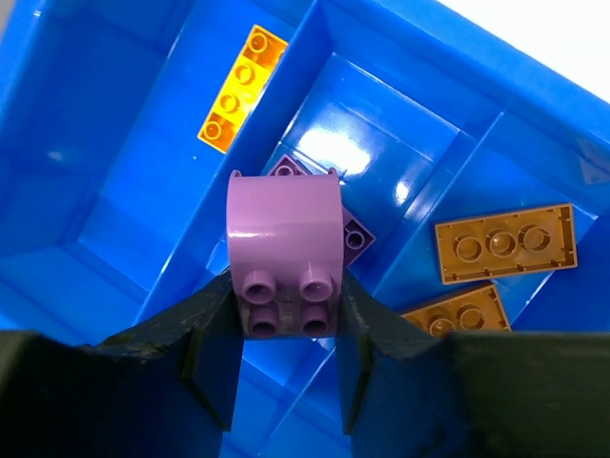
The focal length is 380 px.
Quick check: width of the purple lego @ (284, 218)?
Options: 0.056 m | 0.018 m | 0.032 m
0.032 m

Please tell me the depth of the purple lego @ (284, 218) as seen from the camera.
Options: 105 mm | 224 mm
105 mm

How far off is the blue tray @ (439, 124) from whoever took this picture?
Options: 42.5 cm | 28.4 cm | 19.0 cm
19.0 cm

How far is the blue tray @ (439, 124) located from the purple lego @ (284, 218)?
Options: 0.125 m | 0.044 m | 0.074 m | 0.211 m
0.125 m

